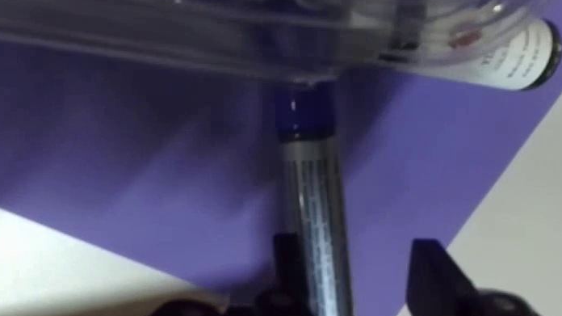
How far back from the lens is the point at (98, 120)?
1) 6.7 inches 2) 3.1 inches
1
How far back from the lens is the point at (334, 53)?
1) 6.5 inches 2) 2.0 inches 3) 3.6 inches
1
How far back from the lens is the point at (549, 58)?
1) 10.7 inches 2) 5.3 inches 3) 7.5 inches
3
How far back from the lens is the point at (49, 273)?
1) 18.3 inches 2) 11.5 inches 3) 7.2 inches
3
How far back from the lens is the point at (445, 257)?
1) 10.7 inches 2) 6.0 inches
2
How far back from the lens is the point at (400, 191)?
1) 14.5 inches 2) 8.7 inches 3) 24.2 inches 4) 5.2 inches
2
